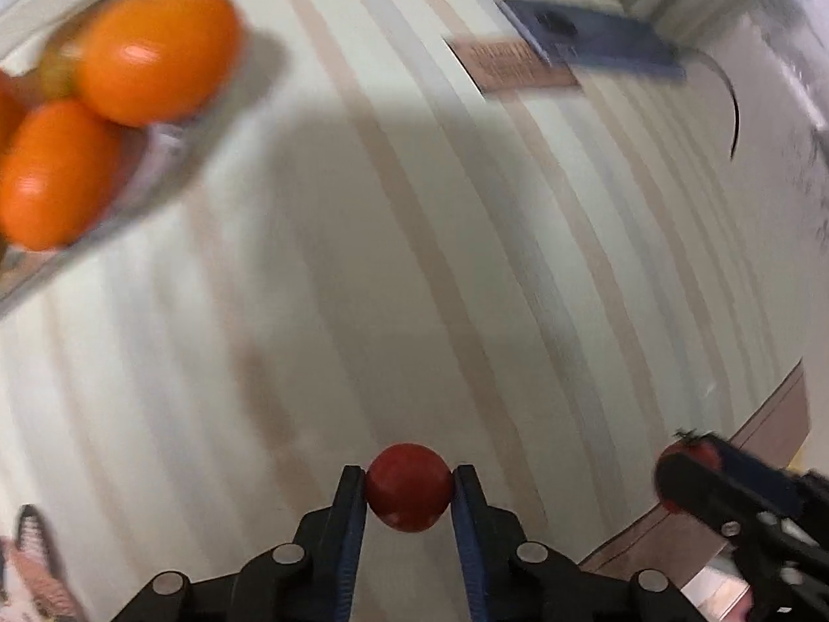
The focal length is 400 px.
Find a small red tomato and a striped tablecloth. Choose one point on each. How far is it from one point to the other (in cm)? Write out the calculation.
Small red tomato: at (407, 495), depth ~ 10.7 cm
Striped tablecloth: at (336, 252), depth ~ 15.1 cm
Gap in the image plane ~ 8.5 cm
Depth gap = 15.1 - 10.7 = 4.4 cm
Straight-line distance = sqrt(gap in the image plane**2 + depth gap**2) = sqrt(8.5**2 + 4.4**2) = 9.6 cm
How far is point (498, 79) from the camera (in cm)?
16.8
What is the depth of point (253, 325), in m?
0.145
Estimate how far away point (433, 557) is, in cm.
15.4
